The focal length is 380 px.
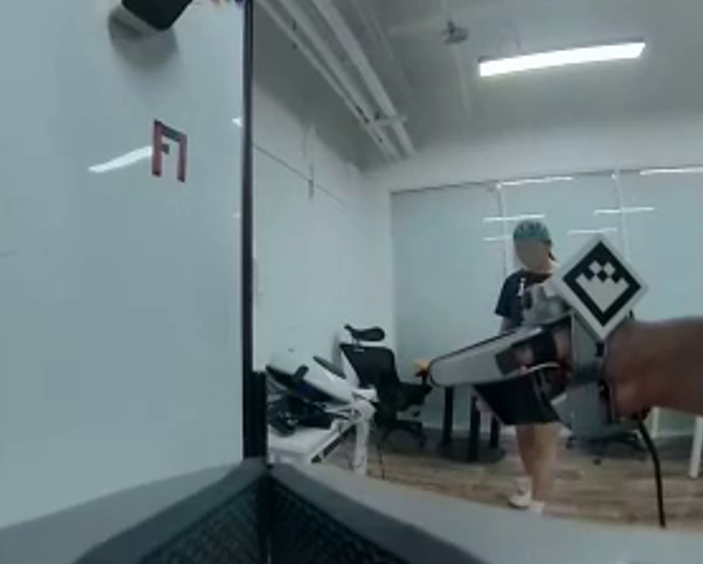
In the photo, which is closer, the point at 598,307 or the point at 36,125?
the point at 36,125

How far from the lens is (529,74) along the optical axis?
11.694 feet

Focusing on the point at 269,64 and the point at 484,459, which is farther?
the point at 484,459

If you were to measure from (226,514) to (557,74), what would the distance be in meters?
4.526

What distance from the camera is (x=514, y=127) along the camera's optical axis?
143.99 inches

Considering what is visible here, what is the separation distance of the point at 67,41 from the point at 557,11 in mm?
3834

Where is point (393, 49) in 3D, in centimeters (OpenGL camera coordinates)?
(45.7, 209.3, -322.0)

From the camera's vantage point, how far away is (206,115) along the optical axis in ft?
1.308

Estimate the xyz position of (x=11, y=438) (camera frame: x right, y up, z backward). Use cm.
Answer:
(-22.2, -11.1, -18.1)

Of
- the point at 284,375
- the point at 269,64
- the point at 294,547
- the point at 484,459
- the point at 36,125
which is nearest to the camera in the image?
the point at 294,547

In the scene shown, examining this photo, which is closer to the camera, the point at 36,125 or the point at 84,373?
the point at 36,125

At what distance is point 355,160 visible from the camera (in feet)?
12.702

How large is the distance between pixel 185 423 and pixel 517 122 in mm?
4138

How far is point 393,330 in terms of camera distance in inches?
153.72

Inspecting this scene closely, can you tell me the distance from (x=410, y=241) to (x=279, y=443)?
9.708 ft

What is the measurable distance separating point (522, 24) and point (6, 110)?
12.970 ft

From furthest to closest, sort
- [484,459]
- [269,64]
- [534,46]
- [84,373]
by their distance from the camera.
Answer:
[534,46] > [484,459] > [269,64] > [84,373]

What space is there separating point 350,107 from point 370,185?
129.4cm

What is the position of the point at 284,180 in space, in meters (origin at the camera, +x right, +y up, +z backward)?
(-0.431, 0.680, -2.475)

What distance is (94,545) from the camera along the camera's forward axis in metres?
0.055

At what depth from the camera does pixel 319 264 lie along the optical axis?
2909 millimetres

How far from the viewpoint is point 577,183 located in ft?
11.420

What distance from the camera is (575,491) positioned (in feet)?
7.509
